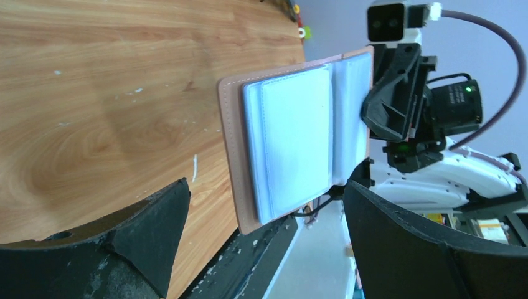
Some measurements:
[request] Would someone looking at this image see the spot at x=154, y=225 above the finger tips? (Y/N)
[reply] N.
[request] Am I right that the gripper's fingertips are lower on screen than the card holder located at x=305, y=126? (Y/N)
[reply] Y.
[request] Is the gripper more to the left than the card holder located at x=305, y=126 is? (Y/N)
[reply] Y
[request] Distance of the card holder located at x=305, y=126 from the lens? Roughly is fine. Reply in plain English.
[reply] About 178 mm.
